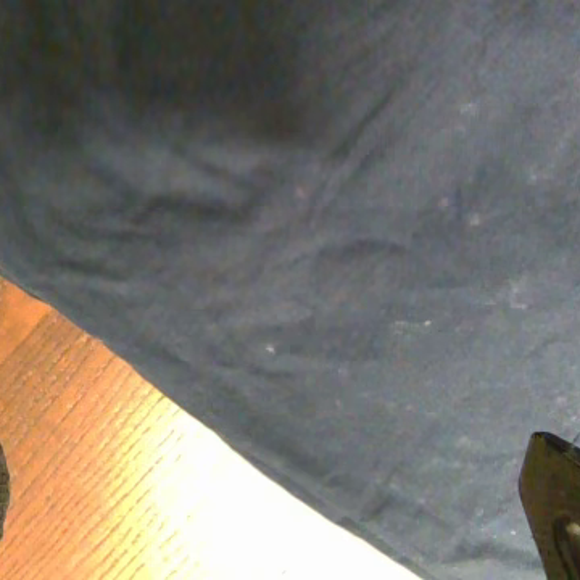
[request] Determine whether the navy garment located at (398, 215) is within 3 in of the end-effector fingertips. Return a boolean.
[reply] false
